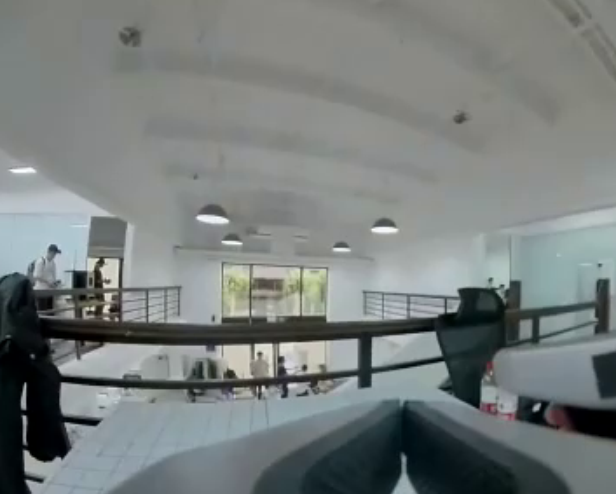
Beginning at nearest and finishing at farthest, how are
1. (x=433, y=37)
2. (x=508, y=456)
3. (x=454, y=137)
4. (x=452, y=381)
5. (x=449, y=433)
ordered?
(x=508, y=456), (x=449, y=433), (x=452, y=381), (x=433, y=37), (x=454, y=137)

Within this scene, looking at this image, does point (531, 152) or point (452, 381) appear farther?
point (531, 152)

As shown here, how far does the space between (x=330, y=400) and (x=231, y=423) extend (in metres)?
0.349

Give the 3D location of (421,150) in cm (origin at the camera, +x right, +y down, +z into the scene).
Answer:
(177.1, -163.1, 393.5)

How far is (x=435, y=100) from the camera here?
2.870m

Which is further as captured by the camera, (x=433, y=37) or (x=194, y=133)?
(x=194, y=133)

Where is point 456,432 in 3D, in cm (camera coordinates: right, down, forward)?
(4.3, 5.9, 6.1)

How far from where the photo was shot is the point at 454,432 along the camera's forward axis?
0.203 feet

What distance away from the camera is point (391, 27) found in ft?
6.750

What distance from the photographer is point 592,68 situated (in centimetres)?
143.9

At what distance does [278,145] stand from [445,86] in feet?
8.615

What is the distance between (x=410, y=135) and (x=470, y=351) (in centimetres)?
354.1

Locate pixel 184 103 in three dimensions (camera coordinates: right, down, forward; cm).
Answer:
(-171.3, -186.1, 337.6)

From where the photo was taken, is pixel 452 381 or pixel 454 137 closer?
pixel 452 381

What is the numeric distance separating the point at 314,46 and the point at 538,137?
3122mm

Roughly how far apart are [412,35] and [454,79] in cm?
78.2

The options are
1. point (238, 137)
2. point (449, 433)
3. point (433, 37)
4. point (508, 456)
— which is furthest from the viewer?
point (238, 137)

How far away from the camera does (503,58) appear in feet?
6.361

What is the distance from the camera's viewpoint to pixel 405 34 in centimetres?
207.9

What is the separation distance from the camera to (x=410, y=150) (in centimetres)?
398.2

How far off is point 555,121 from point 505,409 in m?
3.907

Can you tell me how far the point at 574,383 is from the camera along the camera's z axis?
6.2 cm

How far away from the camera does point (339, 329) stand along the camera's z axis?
109.5 centimetres
